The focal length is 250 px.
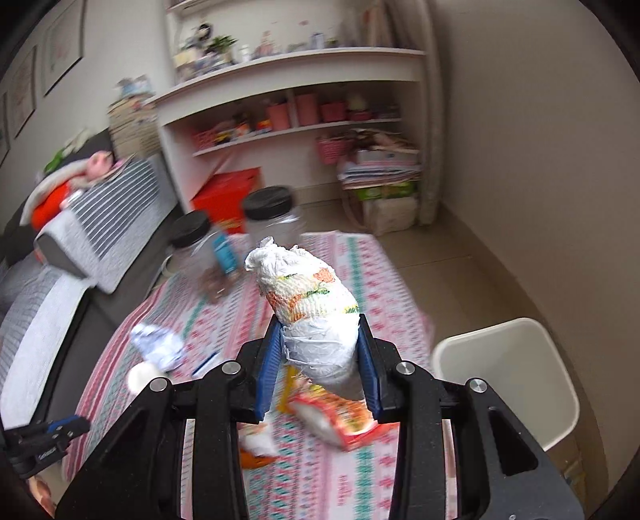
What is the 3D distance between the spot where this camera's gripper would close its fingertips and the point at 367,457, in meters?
0.208

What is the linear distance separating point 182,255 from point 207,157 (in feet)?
3.036

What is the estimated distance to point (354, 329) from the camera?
3.91 inches

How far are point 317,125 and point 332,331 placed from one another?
1.069m

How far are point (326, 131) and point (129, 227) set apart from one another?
1000 millimetres

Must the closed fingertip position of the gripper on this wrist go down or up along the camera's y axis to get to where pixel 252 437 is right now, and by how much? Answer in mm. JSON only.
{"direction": "down", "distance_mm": 156}

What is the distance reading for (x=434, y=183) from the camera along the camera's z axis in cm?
86.2

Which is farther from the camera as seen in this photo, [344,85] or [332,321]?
[344,85]

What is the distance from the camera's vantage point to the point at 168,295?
0.494m

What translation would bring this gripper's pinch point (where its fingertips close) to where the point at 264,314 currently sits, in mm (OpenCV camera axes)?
(-96, 55, 277)

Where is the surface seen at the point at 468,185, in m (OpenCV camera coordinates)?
(0.554, -0.284, 0.771)

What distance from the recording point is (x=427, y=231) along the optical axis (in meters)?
0.972

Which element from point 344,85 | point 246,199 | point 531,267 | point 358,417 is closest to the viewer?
point 358,417

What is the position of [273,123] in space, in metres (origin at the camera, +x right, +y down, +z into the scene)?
(-0.206, -0.609, 0.960)

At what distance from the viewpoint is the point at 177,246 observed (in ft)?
1.191

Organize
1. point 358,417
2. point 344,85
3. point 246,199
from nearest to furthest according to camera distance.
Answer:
point 358,417, point 246,199, point 344,85

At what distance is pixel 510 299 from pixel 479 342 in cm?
45.8

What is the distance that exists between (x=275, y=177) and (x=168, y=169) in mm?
574

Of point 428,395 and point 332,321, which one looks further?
point 332,321

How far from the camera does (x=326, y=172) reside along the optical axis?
1.246 meters

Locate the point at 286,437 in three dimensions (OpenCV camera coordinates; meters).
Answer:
(-0.041, 0.214, 0.240)

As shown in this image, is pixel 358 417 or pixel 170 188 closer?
pixel 358 417

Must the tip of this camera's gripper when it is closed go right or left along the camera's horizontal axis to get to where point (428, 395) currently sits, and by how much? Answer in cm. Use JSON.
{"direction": "right", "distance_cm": 3.0}

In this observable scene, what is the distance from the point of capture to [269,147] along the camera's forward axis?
1136mm

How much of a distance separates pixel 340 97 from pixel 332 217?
0.589 m

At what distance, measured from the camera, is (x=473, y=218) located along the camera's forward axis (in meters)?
0.781

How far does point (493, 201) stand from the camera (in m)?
0.643
